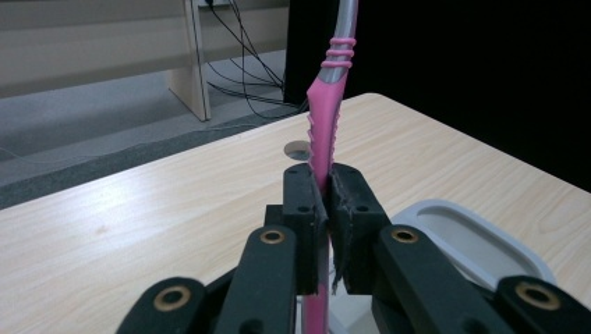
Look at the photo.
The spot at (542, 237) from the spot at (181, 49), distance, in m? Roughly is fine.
1.5 meters.
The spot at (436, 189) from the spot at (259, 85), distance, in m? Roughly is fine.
1.8 meters.
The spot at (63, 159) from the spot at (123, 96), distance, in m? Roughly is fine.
0.7 meters.
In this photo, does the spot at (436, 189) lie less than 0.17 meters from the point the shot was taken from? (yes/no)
No.
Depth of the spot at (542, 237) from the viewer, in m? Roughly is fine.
0.3 meters.
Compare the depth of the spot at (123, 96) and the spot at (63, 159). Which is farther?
The spot at (123, 96).
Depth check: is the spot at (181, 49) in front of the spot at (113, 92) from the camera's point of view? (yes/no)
Yes.
